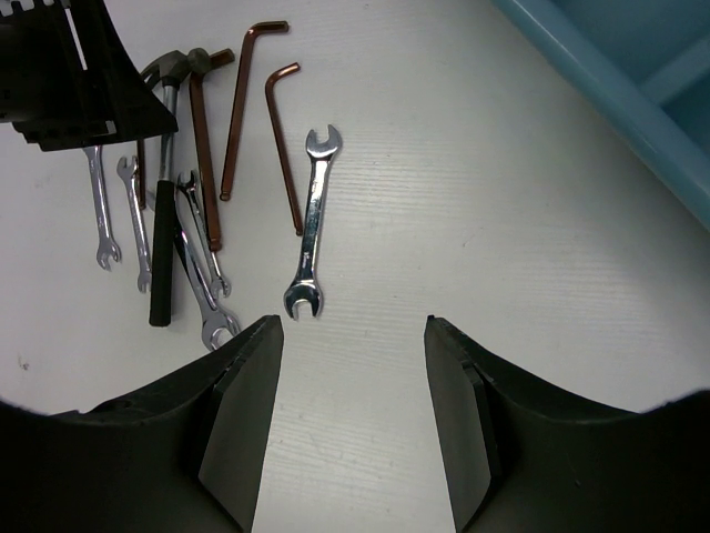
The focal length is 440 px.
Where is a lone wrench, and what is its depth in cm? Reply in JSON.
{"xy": [311, 228], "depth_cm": 35.0}
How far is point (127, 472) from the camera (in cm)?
5.4
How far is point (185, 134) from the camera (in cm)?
39.6
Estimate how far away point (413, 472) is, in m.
0.314
